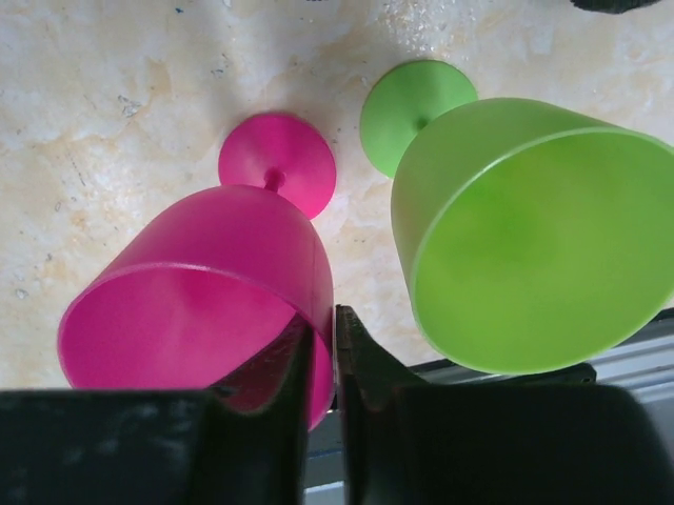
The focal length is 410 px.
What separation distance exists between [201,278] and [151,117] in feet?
0.399

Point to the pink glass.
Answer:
[200,284]

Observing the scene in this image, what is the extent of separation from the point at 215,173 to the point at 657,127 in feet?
0.959

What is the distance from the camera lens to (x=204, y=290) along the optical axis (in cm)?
18.3

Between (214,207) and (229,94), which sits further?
(229,94)

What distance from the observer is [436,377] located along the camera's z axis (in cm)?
8.4

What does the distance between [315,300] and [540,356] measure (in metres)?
0.079

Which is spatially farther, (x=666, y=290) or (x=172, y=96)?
(x=172, y=96)

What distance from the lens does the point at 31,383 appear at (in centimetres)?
35.2

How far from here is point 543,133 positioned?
98 mm

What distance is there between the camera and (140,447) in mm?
35

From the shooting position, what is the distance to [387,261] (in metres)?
0.311

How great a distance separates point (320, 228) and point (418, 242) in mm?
185

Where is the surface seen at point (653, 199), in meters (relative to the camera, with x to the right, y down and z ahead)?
(0.090, -0.016, 0.116)

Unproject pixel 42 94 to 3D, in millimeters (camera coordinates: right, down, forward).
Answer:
(-168, -93, 233)

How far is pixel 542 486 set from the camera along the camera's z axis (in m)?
0.030

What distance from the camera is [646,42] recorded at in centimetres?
24.2

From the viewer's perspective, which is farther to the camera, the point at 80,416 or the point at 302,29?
the point at 302,29
